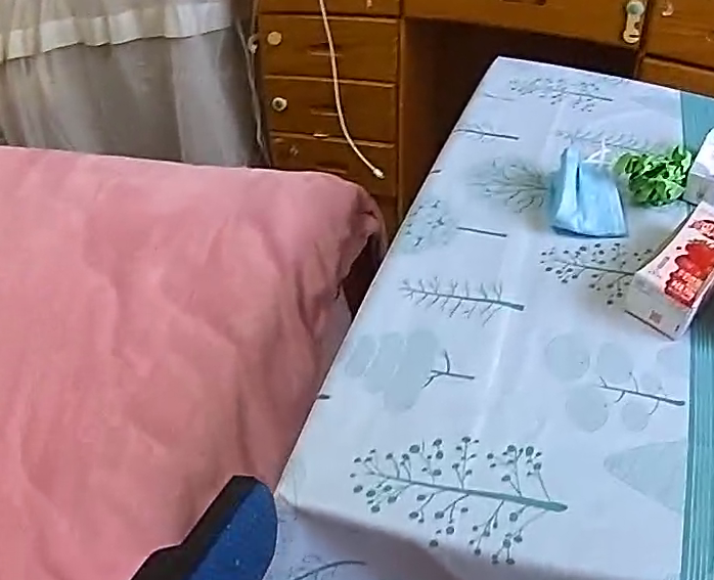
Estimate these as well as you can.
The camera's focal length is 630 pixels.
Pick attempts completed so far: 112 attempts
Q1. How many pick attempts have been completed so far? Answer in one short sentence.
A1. So far, 112 attempts have been completed.

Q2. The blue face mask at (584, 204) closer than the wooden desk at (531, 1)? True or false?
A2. True

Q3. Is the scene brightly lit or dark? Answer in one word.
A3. Bright

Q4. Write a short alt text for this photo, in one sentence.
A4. A table with a tree-patterned cloth stands beside a pink-covered surface, with wooden drawers behind.

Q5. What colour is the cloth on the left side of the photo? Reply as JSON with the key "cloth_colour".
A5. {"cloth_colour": "pink"}

